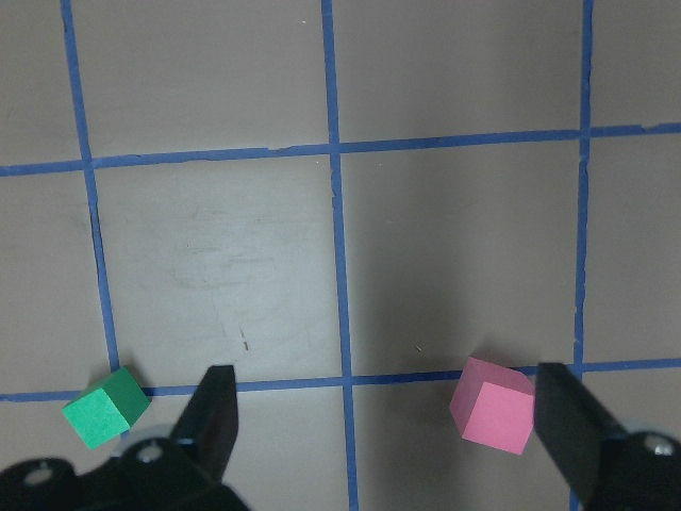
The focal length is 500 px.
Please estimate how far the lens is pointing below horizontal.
80 degrees
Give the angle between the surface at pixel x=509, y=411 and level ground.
3 degrees
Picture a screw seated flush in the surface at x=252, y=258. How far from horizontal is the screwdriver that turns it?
90 degrees
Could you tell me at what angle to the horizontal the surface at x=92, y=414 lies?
1 degree
